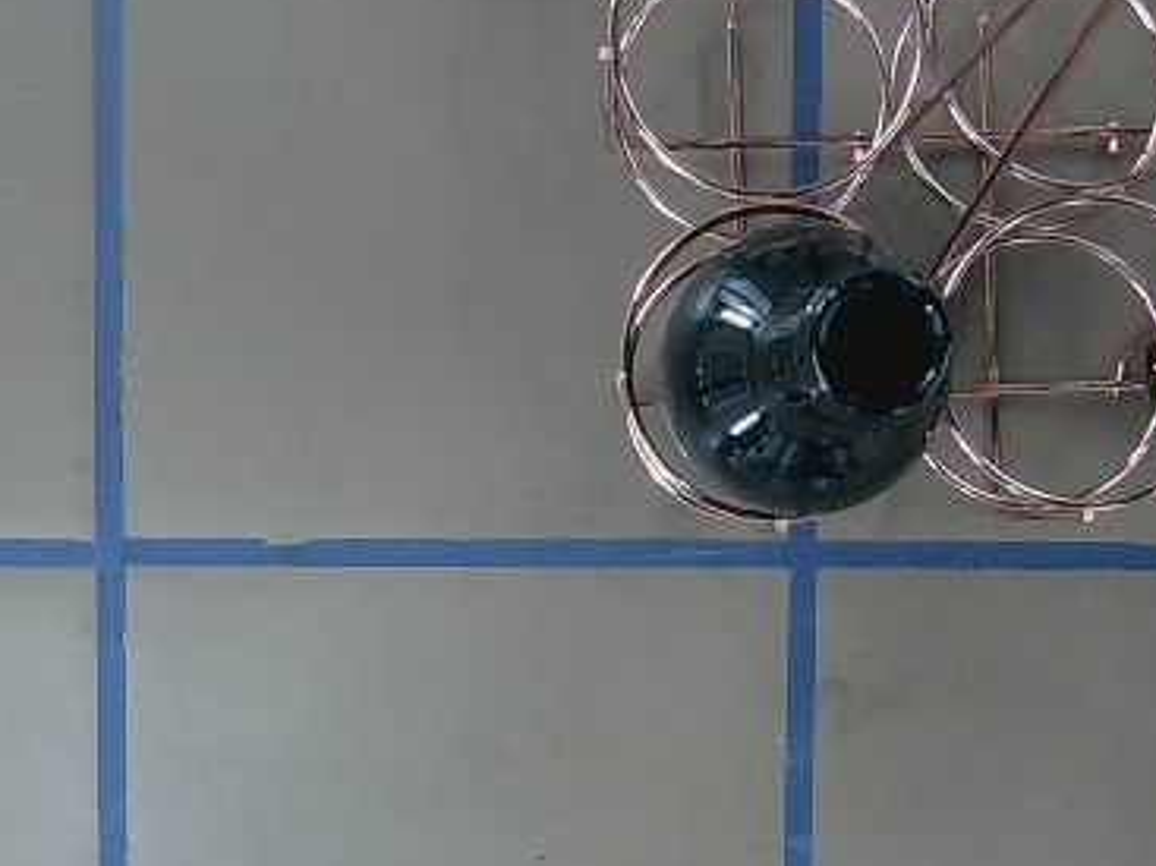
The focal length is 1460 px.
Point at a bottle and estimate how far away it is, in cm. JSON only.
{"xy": [804, 351], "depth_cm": 26.7}
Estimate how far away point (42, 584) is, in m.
0.512
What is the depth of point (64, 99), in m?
0.500
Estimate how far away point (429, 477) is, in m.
0.511
